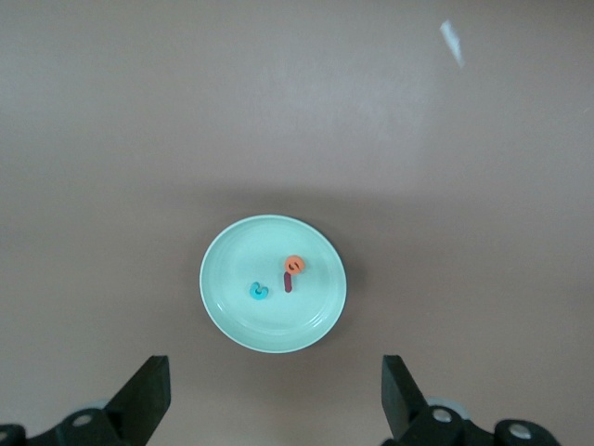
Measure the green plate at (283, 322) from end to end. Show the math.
Actual size ≈ 19.7 cm
Endpoints: (221, 232), (323, 335)
Size in pixels = √((323 − 221)² + (335 − 232)²) = 145 px
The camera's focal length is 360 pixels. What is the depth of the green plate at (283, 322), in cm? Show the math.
Depth = focal length × actual size / size in pixels = 360 × 19.7 / 145 = 48.9 cm
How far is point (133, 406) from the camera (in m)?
0.117
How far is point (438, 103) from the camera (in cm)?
43.9
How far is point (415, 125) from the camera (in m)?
0.447
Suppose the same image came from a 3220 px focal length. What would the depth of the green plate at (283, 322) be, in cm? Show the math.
Depth = focal length × actual size / size in pixels = 3220 × 19.7 / 145 = 437.5 cm
